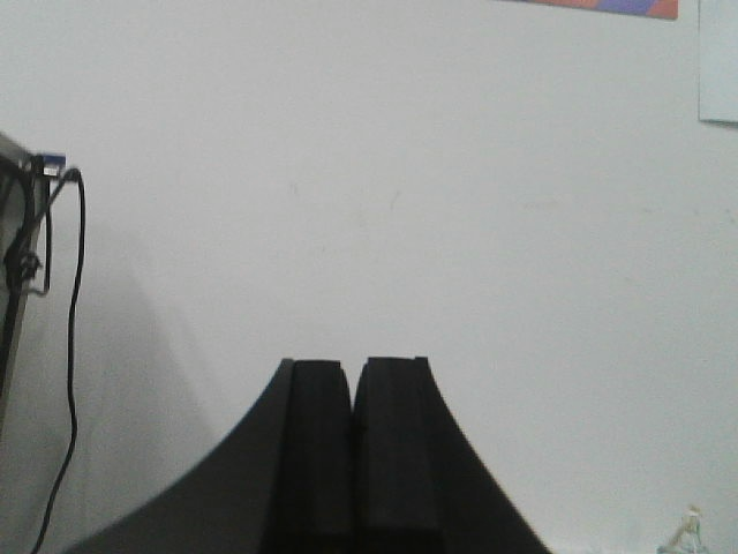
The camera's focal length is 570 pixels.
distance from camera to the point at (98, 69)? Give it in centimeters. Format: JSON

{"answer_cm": 95.0}

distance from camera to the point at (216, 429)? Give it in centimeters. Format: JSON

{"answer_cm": 87.9}

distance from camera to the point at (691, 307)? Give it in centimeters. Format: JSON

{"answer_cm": 94.6}

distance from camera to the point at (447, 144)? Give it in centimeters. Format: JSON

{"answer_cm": 96.7}

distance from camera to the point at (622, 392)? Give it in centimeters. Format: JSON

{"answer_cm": 92.1}

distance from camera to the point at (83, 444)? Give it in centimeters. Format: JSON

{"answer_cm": 86.4}

